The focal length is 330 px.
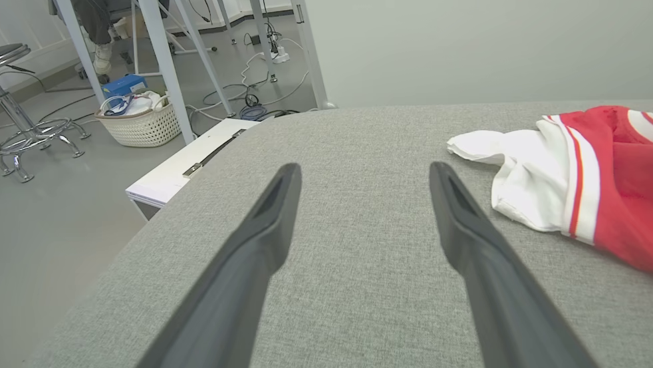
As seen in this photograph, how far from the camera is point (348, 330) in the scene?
0.20 metres

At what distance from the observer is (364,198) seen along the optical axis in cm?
28.1

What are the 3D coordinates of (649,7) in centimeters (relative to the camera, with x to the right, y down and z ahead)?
(49.3, -26.7, 41.6)

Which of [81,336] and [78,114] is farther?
[78,114]

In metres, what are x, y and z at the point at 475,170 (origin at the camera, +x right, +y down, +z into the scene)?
(0.129, -0.012, 0.272)

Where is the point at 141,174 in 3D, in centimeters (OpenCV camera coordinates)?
(-65.9, -3.6, 119.8)

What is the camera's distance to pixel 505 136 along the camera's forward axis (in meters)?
0.27

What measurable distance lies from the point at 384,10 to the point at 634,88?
1.513ft

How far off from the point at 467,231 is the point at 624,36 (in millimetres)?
635

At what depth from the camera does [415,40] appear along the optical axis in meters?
0.57

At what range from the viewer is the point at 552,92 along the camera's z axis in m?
0.55

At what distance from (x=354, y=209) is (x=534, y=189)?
139 millimetres

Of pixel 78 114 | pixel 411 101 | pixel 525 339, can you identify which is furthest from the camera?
pixel 78 114

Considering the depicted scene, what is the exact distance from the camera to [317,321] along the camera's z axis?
211mm

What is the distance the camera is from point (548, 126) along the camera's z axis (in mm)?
252

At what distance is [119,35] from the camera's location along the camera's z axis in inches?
90.88

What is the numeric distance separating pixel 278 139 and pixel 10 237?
117.8cm

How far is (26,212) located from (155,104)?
57.1 cm

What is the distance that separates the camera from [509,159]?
0.24m

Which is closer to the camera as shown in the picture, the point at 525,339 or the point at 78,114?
the point at 525,339

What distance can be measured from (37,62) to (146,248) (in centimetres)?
302.7

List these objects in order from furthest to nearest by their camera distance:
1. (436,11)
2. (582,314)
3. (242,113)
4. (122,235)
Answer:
(242,113) → (122,235) → (436,11) → (582,314)

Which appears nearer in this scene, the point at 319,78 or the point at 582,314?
the point at 582,314
